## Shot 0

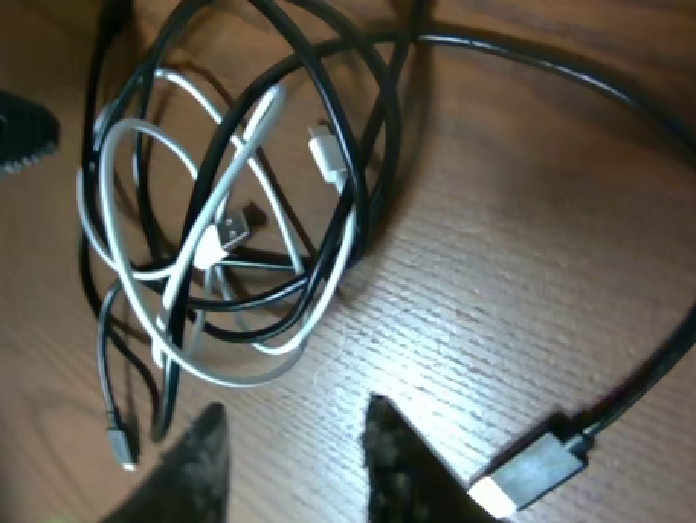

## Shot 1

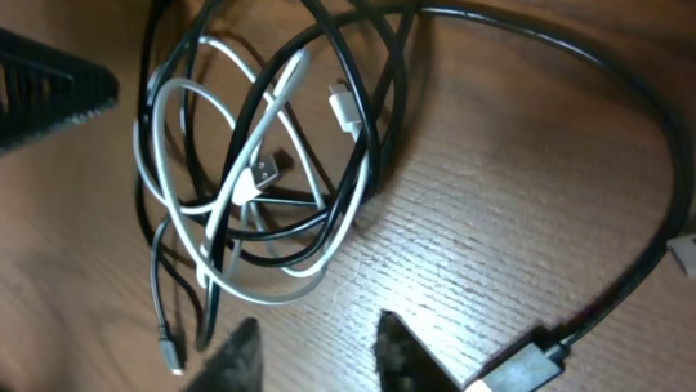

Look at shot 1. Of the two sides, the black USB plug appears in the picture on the right.
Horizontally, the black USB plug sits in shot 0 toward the right.
